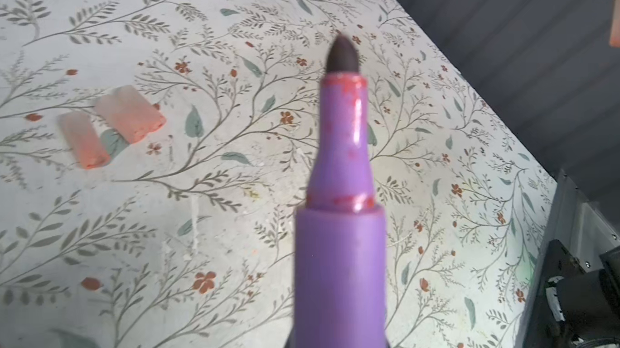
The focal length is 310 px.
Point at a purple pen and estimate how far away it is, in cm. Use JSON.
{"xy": [338, 339], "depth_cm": 4.3}
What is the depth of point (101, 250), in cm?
18.8
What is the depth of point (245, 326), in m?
0.205
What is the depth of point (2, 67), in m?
0.212
